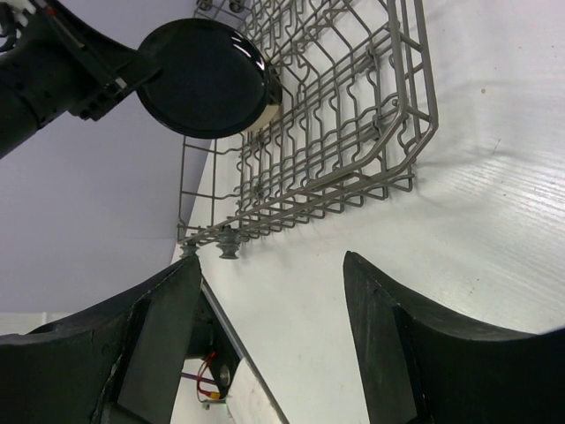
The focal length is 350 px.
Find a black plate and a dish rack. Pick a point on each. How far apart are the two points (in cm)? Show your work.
Black plate: pixel (208, 93), depth: about 38.4 cm
Dish rack: pixel (348, 136), depth: about 37.6 cm
Offset across the image: about 16.0 cm
Depth offset = 38.4 - 37.6 = 0.8 cm
Total distance = sqrt(offset across the image^2 + depth offset^2) = sqrt(16.0^2 + 0.8^2) = 16.0 cm
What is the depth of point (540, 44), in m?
0.238
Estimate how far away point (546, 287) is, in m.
0.216
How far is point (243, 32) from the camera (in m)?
0.666
